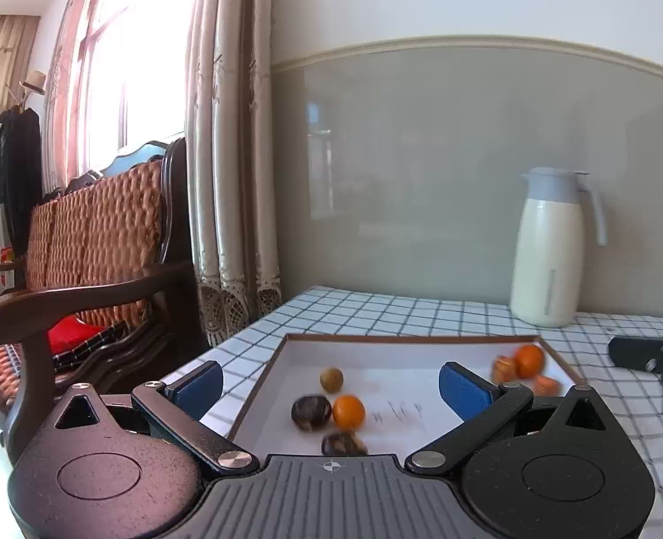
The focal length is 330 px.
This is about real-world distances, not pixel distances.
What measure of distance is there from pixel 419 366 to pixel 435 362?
0.84 inches

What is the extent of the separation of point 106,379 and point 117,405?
69.7 centimetres

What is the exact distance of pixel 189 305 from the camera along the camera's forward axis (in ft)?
2.570

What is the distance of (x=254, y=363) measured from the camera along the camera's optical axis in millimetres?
428

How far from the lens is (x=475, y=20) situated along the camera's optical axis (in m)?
0.518

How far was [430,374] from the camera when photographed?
0.380 m

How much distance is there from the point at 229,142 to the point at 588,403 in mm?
731

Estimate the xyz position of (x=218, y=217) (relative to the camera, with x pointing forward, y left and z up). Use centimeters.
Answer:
(68.4, 24.5, 11.5)

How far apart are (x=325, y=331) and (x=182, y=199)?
20.42 inches

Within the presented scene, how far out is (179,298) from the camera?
76.5 centimetres

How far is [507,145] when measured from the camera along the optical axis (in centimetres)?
55.9

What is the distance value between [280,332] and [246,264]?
0.265 metres

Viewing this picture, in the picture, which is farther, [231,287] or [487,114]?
[231,287]

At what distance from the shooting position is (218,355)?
0.440 metres

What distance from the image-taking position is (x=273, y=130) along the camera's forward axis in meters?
0.765

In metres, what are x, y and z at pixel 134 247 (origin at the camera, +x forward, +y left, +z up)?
(0.789, 0.536, 0.065)

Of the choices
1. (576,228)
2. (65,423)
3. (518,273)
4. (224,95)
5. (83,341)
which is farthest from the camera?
(83,341)

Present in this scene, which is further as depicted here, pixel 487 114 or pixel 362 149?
pixel 362 149

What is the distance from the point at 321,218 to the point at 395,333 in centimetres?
35.2

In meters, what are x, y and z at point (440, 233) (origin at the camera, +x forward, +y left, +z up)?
(0.654, -0.224, 0.075)

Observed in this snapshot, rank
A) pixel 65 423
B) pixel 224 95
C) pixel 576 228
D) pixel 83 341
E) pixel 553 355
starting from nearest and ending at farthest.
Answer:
pixel 65 423 < pixel 553 355 < pixel 576 228 < pixel 224 95 < pixel 83 341

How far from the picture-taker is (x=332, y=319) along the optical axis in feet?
1.892
